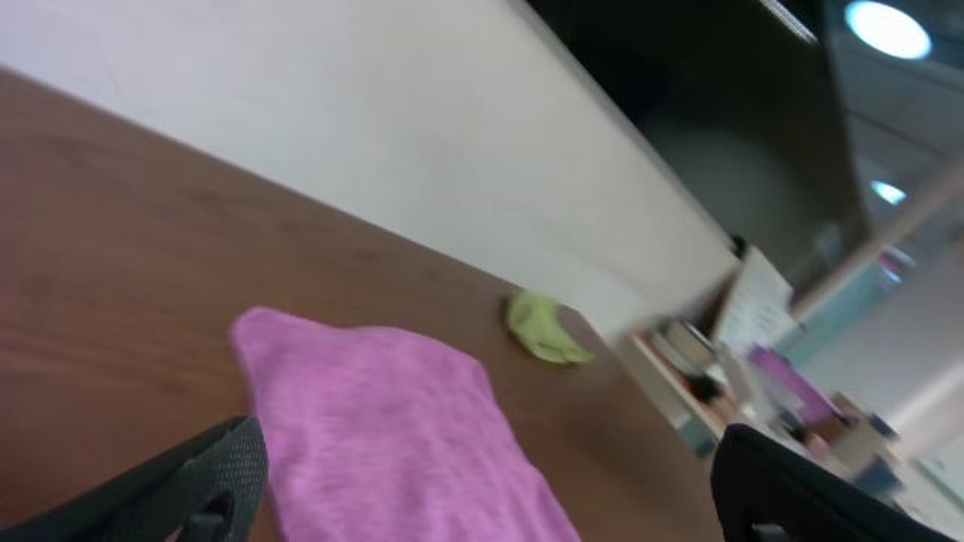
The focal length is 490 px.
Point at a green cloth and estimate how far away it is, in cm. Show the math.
Position in the image: (533, 324)
Edge pixels: (516, 291), (565, 362)
Apparent span = √((565 − 516)² + (362 − 291)²) = 86 px
Actual span ≈ 14.4 cm
Distance from the camera = focal length × actual span ÷ apparent span = 490 × 14.4 ÷ 86 = 82.0 cm
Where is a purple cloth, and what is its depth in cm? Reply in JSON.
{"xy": [399, 465], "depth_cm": 37.8}
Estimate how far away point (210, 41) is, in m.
0.52
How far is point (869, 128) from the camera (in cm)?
171.4
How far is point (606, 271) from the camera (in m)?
1.17
